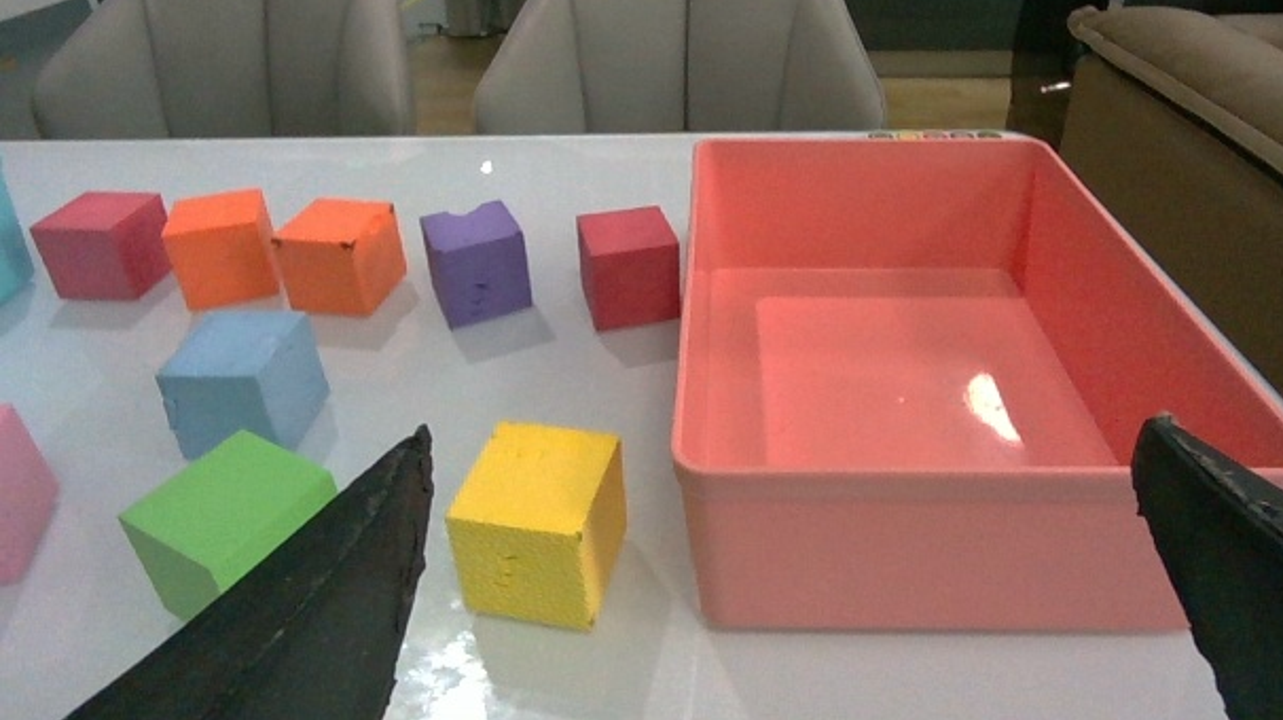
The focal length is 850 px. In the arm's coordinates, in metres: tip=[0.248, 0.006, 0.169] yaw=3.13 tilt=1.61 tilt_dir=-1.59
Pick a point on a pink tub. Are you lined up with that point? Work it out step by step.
Pink tub: pixel (932, 555)
Going straight down, the gripper lands: below the picture
Offset right in the picture ≈ 0.088 m
Offset up in the picture ≈ 0.165 m
Picture right, in the arm's axes = (cos(yaw), sin(yaw)) = (cos(3.13), sin(3.13)) = (-1.000, 0.012)
Picture up, in the arm's axes = (-sin(yaw), cos(yaw)) = (-0.012, -1.000)
Move = offset right × picture right + offset up × picture up = 0.088 × (-1.000, 0.012) + 0.165 × (-0.012, -1.000) = (-0.090, -0.164) m
Goal = tip + move = (0.248, 0.006) + (-0.090, -0.164) = (0.158, -0.158) m
Length of the move = √((-0.090)² + (-0.164)²) = 0.187 m
Lined up (within 0.02 m)? 0.187 ≥ 0.02, so no
